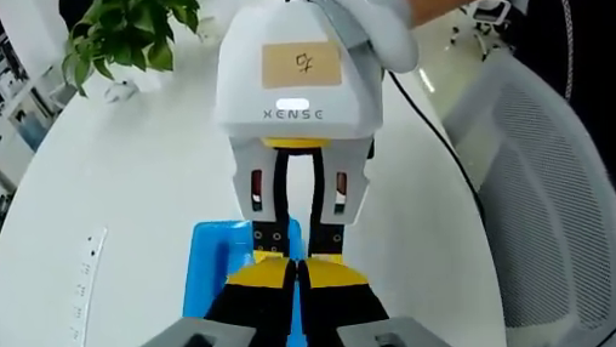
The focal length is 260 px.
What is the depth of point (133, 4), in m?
0.387
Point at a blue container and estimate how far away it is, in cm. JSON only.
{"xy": [221, 245], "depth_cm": 29.4}
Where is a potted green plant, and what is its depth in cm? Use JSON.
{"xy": [124, 29], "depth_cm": 40.9}
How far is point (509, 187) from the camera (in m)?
0.262
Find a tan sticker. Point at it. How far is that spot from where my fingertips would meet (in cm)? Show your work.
Where the fingertips would meet: pixel (302, 262), depth: about 11.6 cm
Tan sticker: pixel (291, 63), depth: about 8.2 cm
Forward = object depth - fingertip depth = 8.2 - 11.6 = -3.4 cm
Right of the fingertips: about -0.5 cm
Down from the fingertips: about -8.5 cm
Straight-line distance = sqrt(forward^2 + right^2 + down^2) = sqrt((-3.4)^2 + (-0.5)^2 + (-8.5)^2) = 9.2 cm
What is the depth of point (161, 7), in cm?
44.2
